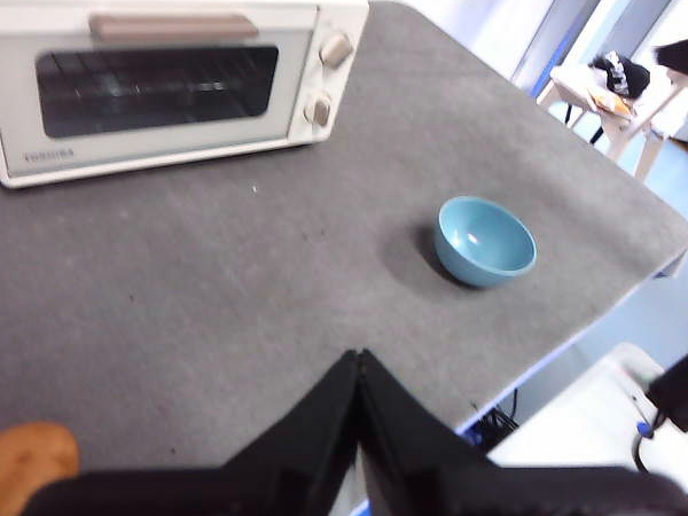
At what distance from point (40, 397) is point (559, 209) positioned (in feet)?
2.26

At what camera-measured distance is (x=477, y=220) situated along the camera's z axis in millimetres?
641

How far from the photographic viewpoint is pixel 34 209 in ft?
1.66

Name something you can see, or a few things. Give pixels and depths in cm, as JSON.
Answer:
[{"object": "blue bowl", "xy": [485, 240], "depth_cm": 64.3}]

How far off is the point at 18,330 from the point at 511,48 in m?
1.66

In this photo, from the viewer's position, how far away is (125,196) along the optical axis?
21.55 inches

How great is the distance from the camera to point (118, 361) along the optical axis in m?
0.43

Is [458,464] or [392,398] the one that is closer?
[458,464]

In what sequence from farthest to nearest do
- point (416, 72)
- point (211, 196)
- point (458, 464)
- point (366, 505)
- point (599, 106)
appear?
point (599, 106) → point (416, 72) → point (211, 196) → point (366, 505) → point (458, 464)

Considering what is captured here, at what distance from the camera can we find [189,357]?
0.45 meters

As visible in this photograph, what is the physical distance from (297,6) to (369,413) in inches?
19.29

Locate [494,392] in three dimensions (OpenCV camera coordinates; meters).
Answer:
(0.150, 0.134, 0.514)

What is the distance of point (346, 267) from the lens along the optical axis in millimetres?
570

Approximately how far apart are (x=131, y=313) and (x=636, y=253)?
683 millimetres

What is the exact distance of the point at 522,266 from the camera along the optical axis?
1.910 ft

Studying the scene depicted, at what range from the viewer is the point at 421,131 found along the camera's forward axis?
81.2 centimetres

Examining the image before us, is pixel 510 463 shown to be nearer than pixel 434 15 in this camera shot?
Yes

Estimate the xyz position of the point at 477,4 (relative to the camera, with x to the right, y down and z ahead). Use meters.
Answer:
(0.355, -0.676, 1.388)
